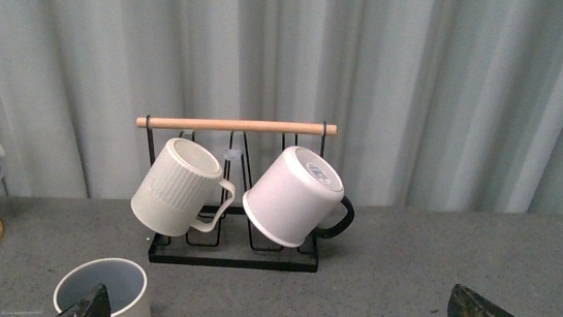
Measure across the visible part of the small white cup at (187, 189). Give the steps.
Real size ~ 11.6 cm
Edge pixels: (158, 233), (211, 154)
Apparent size = sqrt((211 - 158)**2 + (233 - 154)**2) = 95 px
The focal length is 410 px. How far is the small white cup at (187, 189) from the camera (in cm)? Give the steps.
Depth = focal length * real size / apparent size = 410 * 11.6 / 95 = 50.1 cm
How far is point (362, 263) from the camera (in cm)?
55.6
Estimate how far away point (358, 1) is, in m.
0.57
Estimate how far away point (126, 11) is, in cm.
54.2
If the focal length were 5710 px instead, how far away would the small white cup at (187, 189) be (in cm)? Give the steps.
Depth = focal length * real size / apparent size = 5710 * 11.6 / 95 = 697.2 cm
